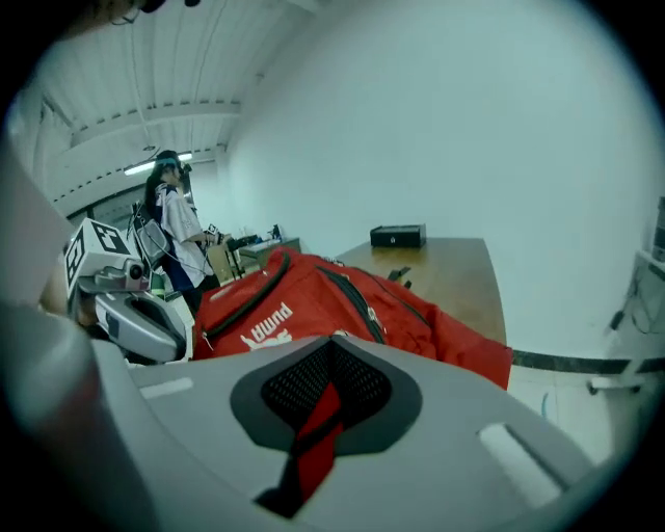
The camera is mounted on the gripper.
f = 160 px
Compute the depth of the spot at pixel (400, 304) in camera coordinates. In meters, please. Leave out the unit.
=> 0.237
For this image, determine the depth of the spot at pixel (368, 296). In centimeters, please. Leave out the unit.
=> 24.2
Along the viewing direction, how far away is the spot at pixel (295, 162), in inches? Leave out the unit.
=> 49.8
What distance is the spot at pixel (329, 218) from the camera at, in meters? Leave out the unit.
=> 1.224
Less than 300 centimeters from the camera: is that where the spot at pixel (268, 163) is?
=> yes
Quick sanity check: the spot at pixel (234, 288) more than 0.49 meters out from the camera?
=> no
